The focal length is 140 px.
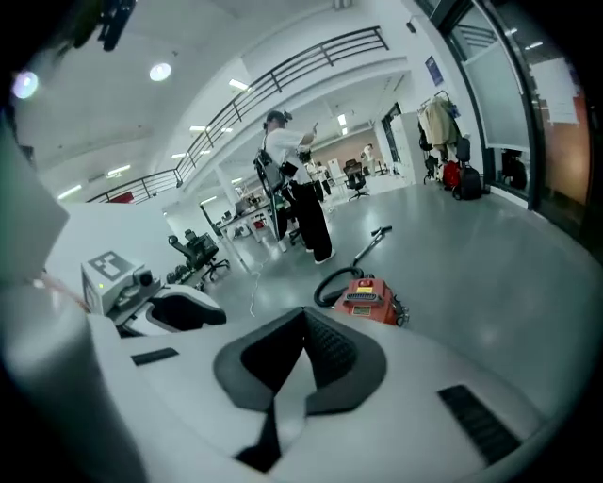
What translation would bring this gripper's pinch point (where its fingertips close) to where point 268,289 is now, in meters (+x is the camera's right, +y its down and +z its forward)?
(-0.370, 0.551, 1.442)

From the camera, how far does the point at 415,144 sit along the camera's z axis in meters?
2.335

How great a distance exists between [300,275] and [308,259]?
0.280 m

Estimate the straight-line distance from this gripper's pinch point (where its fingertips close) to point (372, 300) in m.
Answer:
0.443

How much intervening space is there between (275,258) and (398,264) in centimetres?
165.0

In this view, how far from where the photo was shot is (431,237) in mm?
1143

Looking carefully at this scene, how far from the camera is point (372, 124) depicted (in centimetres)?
557.4

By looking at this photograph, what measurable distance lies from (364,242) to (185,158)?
258.17 inches

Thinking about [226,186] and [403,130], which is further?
[226,186]

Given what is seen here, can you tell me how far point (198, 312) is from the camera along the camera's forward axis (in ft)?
0.499

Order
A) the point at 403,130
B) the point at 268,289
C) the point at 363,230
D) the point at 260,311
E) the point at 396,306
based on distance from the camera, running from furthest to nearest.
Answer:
the point at 403,130, the point at 363,230, the point at 268,289, the point at 260,311, the point at 396,306

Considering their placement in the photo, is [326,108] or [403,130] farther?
[326,108]

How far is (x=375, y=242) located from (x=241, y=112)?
467.9 centimetres

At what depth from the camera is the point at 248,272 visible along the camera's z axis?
2.134m

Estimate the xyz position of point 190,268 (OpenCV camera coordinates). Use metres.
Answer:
(-3.052, 0.882, 3.280)

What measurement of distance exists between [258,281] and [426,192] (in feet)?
10.187

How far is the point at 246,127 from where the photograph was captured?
292.4 cm

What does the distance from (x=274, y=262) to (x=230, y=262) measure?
1425 millimetres

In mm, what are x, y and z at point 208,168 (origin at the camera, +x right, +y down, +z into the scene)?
(-3017, -2199, 3869)

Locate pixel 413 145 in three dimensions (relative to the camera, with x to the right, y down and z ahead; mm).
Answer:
(2482, -2021, 2368)

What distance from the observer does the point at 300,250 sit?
2099 mm

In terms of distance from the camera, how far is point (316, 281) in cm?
135.4

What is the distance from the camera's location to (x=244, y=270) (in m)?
2.251

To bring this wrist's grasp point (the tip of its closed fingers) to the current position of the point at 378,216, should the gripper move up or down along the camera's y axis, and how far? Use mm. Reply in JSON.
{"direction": "up", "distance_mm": 356}

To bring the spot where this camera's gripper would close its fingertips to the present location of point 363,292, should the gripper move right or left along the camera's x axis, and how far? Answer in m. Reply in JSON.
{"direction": "right", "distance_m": 0.229}

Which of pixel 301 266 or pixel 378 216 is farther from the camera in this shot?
pixel 378 216

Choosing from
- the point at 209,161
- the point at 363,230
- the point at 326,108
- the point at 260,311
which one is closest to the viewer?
the point at 260,311
